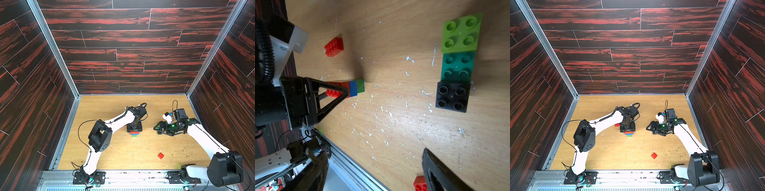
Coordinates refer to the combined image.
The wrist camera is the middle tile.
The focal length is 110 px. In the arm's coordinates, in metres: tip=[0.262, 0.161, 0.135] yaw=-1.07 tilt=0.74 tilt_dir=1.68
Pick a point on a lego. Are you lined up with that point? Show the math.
Lego: at (461, 32)
Where the gripper would land, going straight down: (419, 113)
Offset right in the picture ≈ 0.044 m
Offset up in the picture ≈ 0.106 m
Picture right, in the arm's axes = (cos(yaw), sin(yaw)) = (cos(-1.07), sin(-1.07)) = (0.480, -0.877)
Picture up, in the arm's axes = (-sin(yaw), cos(yaw)) = (0.877, 0.480)
Move = offset right × picture right + offset up × picture up = 0.044 × (0.480, -0.877) + 0.106 × (0.877, 0.480) = (0.114, 0.012) m
New position = tip + move = (0.262, 0.161) + (0.114, 0.012) = (0.376, 0.173) m
Distance to move = √(0.114² + 0.012²) = 0.115 m
Lined up (within 0.02 m)? 0.115 ≥ 0.02, so no
